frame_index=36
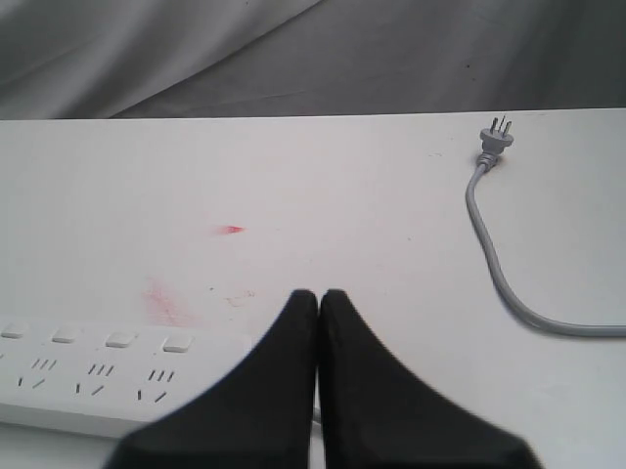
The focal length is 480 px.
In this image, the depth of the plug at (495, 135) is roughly 20.1 inches.
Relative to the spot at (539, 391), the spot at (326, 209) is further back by 7.7 inches.
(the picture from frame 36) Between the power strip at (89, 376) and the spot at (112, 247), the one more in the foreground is the power strip at (89, 376).
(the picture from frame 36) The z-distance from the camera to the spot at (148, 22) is 47.6 inches.
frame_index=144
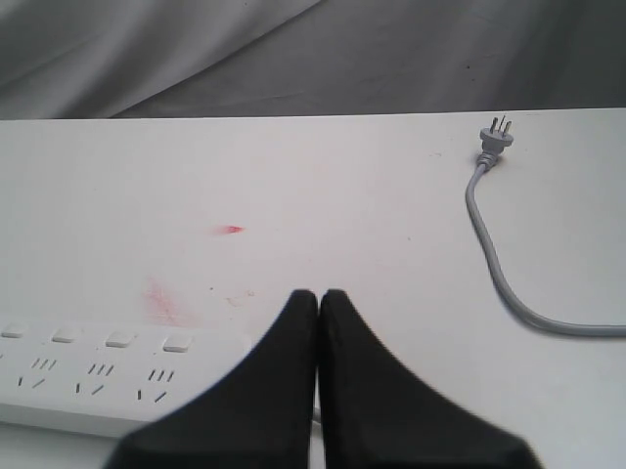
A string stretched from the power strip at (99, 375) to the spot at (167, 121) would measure 19.7 inches.
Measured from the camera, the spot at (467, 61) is 44.6 inches away.
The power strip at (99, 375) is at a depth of 12.1 inches.
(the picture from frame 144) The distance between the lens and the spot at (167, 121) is 29.1 inches.
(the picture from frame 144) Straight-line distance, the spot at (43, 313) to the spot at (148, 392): 6.0 inches.
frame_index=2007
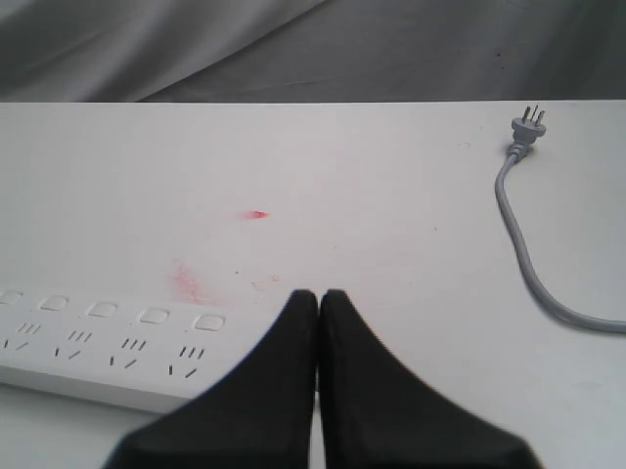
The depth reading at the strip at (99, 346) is 12.6 inches.
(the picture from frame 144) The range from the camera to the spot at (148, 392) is 11.6 inches.
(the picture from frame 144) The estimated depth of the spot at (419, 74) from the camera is 46.1 inches.
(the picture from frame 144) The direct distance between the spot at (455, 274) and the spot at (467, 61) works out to 35.0 inches.
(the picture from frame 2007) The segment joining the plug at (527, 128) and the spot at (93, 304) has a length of 17.1 inches.
